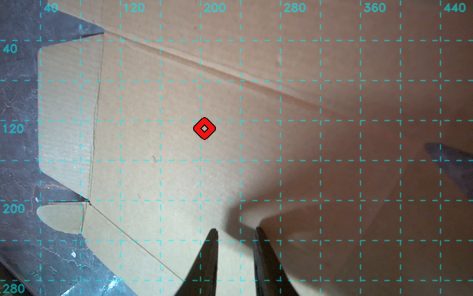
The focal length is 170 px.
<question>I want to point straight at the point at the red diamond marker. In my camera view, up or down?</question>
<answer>Up</answer>
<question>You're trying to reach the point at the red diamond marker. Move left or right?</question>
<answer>Left</answer>
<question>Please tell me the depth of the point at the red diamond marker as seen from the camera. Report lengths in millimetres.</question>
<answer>Approx. 96 mm</answer>
